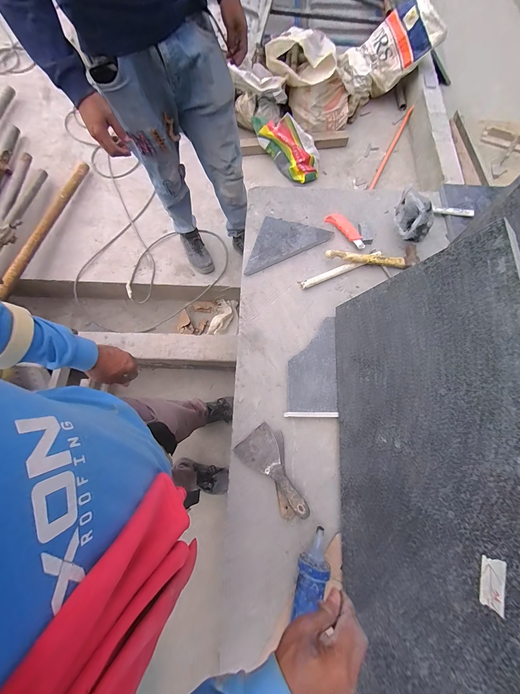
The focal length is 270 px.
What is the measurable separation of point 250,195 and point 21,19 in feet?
1.894

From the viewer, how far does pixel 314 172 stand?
5.528 feet

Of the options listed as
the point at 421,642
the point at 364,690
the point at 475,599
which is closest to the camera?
the point at 475,599

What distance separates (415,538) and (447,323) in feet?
1.141

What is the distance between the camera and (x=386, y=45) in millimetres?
1790

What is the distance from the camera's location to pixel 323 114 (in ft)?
5.519

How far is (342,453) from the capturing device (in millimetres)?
599

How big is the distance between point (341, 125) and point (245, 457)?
2.193 meters

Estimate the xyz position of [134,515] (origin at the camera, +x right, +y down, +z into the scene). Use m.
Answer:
(-0.125, 0.167, 0.269)

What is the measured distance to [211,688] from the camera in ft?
1.098

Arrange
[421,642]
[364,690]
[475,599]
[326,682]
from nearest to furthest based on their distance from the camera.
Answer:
[326,682] → [475,599] → [421,642] → [364,690]

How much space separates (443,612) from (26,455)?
549mm

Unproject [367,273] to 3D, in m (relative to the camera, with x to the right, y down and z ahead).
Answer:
(0.316, -0.215, 0.799)

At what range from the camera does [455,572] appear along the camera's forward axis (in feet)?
1.233

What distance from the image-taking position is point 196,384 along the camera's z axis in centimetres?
146.5

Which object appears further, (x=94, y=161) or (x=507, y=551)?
(x=94, y=161)

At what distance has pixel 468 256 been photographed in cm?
43.6

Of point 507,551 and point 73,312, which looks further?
point 73,312

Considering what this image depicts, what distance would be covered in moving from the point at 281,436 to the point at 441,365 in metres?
0.363

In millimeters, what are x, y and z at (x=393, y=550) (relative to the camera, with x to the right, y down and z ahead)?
(226, 343, 459)

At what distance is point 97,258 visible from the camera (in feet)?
4.903

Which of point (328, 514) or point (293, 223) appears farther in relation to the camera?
point (293, 223)

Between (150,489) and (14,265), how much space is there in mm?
1605
